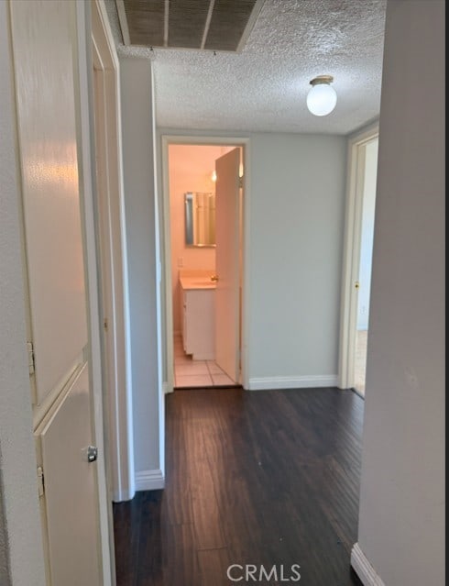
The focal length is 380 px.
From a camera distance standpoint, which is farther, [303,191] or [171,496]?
[303,191]

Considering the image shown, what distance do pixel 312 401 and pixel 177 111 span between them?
102 inches

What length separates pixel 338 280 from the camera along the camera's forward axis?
3.54 metres

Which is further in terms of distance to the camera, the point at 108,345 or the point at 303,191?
the point at 303,191

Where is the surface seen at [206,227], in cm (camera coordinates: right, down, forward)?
(-24, -88, 506)

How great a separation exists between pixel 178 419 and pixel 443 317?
2.30 m

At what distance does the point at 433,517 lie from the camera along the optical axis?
117cm

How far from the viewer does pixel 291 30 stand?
1682 millimetres

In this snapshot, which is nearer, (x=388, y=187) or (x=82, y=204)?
(x=82, y=204)

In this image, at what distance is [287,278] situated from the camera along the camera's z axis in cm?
348

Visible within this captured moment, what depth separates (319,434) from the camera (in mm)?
2744

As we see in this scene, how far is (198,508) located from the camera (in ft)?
6.47

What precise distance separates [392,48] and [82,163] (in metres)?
1.14

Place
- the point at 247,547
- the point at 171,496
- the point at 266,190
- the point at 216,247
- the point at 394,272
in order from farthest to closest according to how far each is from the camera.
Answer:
the point at 216,247 > the point at 266,190 > the point at 171,496 > the point at 247,547 > the point at 394,272

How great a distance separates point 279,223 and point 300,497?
221 cm

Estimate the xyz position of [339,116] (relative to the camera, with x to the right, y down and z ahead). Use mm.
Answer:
(872, -1341, 2846)

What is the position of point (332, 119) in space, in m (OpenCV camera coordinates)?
(0.84, -1.35, 2.94)

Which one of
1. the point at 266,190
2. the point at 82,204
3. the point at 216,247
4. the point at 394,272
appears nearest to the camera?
the point at 82,204

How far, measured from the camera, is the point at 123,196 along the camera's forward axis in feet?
6.24

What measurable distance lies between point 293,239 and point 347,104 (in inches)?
47.0

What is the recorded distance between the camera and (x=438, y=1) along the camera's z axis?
3.60ft

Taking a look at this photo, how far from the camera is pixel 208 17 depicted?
155 cm

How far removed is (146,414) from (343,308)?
217 centimetres
